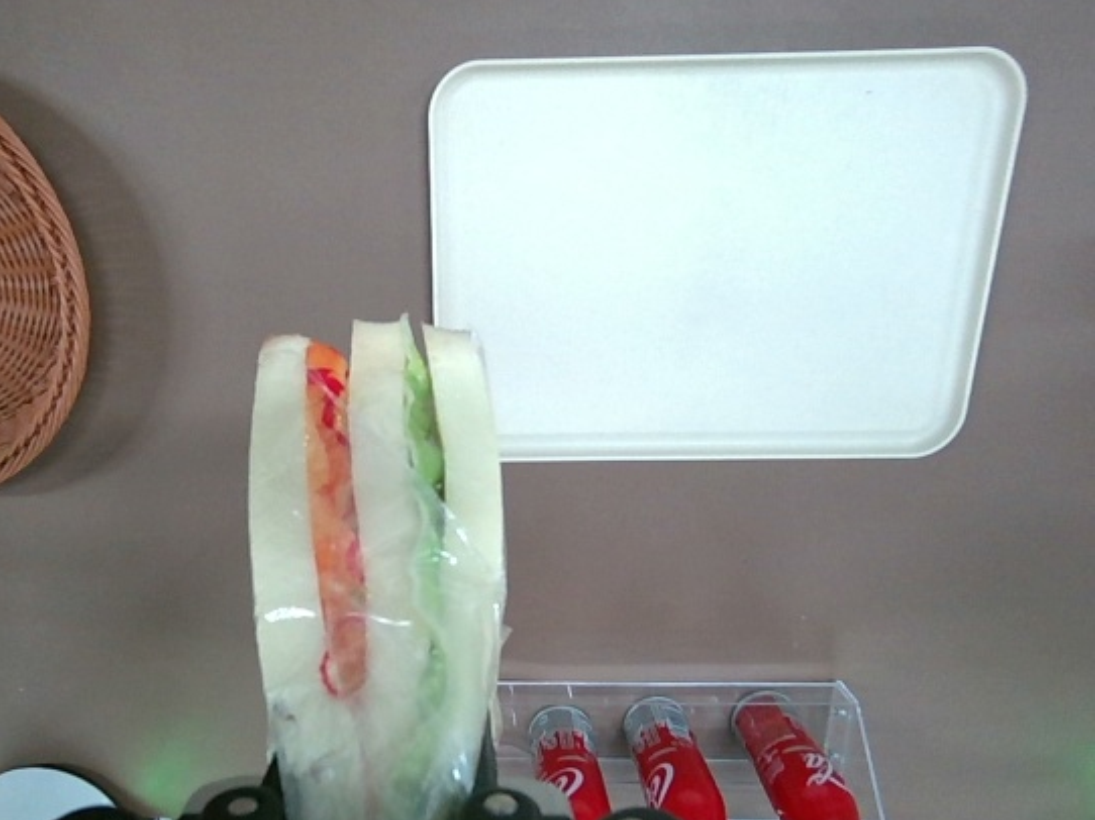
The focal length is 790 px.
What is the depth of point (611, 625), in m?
0.627
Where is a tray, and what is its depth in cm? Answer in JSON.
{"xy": [716, 255], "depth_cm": 53.4}
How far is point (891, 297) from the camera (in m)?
0.539
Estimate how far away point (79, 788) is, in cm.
66.9
